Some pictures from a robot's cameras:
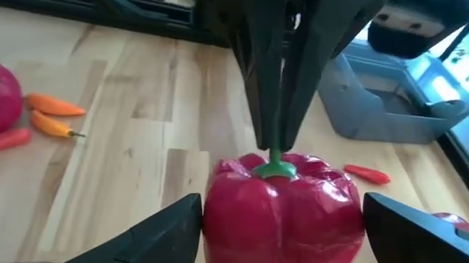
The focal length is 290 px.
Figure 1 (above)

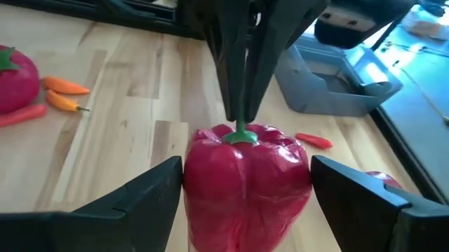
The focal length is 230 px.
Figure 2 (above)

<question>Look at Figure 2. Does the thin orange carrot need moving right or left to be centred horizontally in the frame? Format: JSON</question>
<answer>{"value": "right"}</answer>
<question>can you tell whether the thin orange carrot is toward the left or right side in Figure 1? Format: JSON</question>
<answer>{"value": "left"}</answer>
